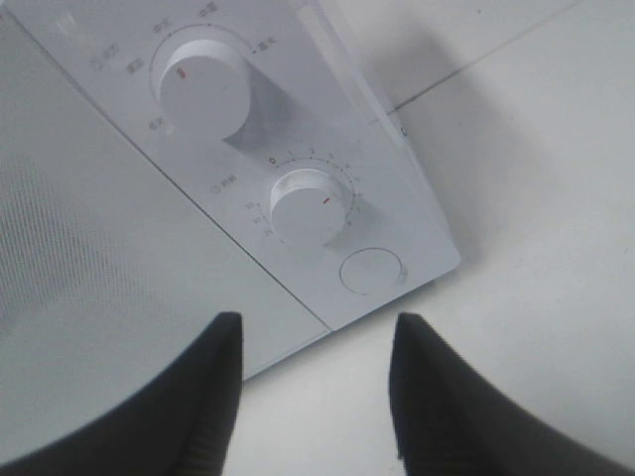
### Find the distance between the spot at pixel (x=459, y=278) and the camera. Report lengths in centimetres.
Roughly 29.7 cm.

### Find the distance between the spot at pixel (x=482, y=74) and the camera. Report lengths in centimetres.
Roughly 45.0 cm.

### Find the distance between the spot at pixel (x=353, y=296) and the camera. Report lengths in centimetres.
Roughly 28.5 cm.

### Find the distance between the spot at pixel (x=196, y=311) and the camera. Report lengths in centimetres.
Roughly 28.6 cm.

### Find the distance between the spot at pixel (x=417, y=123) and the camera. Report lengths in centimetres.
Roughly 45.0 cm.

